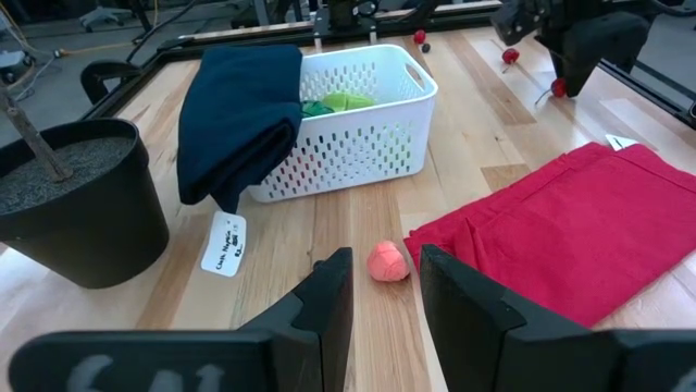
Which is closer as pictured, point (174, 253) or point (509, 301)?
point (509, 301)

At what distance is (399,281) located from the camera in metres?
0.263

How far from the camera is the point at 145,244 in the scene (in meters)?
0.287

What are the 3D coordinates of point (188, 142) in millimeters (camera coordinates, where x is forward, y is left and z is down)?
(273, 127, -44)

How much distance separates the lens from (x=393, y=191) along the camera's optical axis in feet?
1.126

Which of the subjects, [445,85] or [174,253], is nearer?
[174,253]

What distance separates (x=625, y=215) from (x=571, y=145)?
0.399ft

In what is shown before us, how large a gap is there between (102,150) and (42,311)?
134 mm

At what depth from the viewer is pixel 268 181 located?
1.058 ft

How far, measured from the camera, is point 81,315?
0.268m

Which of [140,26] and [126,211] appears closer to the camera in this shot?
[126,211]

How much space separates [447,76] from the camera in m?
0.530

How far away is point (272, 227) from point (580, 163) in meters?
0.296

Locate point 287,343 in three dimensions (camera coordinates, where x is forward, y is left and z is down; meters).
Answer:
(0.041, 0.007, 0.017)

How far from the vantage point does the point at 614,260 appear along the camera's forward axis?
9.56 inches

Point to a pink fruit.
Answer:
(387,262)

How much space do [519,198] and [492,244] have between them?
6.7cm

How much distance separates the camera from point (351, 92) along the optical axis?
41.9 centimetres
